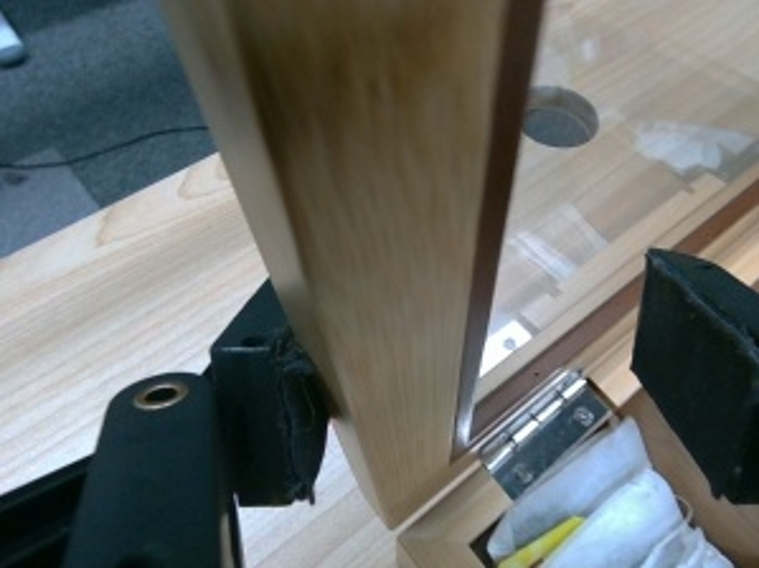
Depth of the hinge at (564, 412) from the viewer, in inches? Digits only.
5.8
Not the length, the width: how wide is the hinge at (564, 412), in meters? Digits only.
0.017
